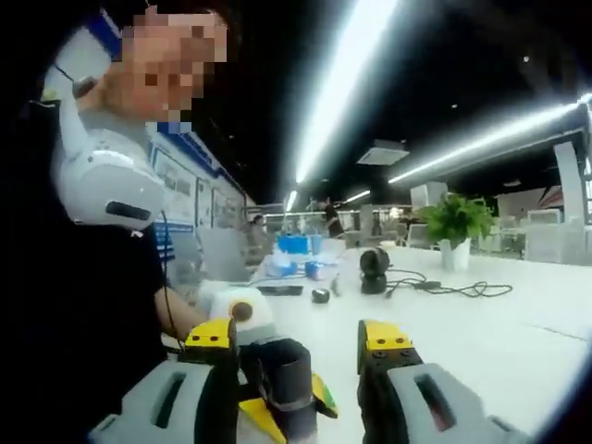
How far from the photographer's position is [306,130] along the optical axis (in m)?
2.959

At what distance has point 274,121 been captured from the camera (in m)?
2.686

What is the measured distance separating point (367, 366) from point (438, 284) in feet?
1.868

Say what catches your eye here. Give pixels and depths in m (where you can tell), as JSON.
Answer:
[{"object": "cable", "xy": [444, 289]}, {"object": "black cap", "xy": [287, 370], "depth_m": 0.090}, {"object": "potted plant", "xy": [455, 222], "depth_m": 0.590}]

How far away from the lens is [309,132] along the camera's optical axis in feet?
9.902

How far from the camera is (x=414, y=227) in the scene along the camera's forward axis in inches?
113.37

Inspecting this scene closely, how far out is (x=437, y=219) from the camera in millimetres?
647

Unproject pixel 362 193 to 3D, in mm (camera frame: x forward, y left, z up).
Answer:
(5228, -1583, 960)

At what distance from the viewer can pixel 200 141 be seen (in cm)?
236.8

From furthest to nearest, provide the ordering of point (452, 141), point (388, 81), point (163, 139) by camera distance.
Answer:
point (452, 141), point (388, 81), point (163, 139)

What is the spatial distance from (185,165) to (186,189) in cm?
30.5

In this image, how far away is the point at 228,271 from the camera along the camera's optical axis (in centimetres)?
125.1

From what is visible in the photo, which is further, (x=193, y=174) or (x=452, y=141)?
(x=452, y=141)

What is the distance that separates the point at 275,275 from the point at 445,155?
12.961ft

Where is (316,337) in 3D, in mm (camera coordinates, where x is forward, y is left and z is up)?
(331, -22, -206)

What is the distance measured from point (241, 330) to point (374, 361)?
169 mm

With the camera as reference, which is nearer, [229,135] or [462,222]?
[462,222]

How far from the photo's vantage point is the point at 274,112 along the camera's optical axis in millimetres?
2455
